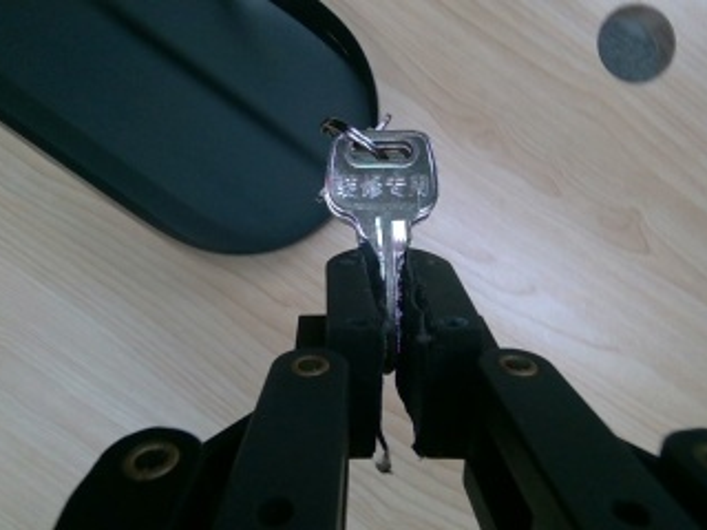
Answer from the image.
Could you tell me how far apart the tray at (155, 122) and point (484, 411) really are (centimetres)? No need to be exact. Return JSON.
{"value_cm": 27}
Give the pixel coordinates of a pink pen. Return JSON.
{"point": null}
